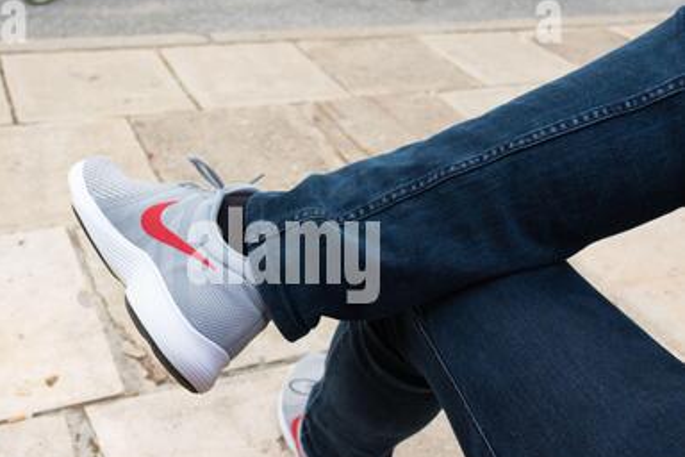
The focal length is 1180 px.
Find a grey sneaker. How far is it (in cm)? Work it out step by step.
Pixel: (172, 266)
Endpoints: (100, 157), (229, 361)
Size in the image = √((229 - 100)² + (361 - 157)²) = 241 px
True size ≈ 26.9 cm
Distance = focal length · true size / size in the image = 1180 · 26.9 / 241 = 131.7 cm
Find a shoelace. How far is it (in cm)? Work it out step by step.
Pixel: (213, 174)
Endpoints: (189, 161), (257, 182)
Size in the image = √((257 - 189)² + (182 - 161)²) = 71 px
True size ≈ 9.2 cm
Distance = focal length · true size / size in the image = 1180 · 9.2 / 71 = 152.9 cm
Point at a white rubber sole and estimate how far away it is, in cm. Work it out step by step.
Pixel: (148, 297)
Endpoints: (70, 170), (211, 386)
Size in the image = √((211 - 70)² + (386 - 170)²) = 258 px
True size ≈ 28.5 cm
Distance = focal length · true size / size in the image = 1180 · 28.5 / 258 = 130.3 cm
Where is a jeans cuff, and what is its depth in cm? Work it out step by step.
Pixel: (275, 290)
Endpoints: (257, 193), (291, 341)
Size in the image = √((291 - 257)² + (341 - 193)²) = 152 px
True size ≈ 15.7 cm
Distance = focal length · true size / size in the image = 1180 · 15.7 / 152 = 121.9 cm
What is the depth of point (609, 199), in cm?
113.9
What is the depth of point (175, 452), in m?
1.563
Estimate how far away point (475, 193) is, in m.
1.148
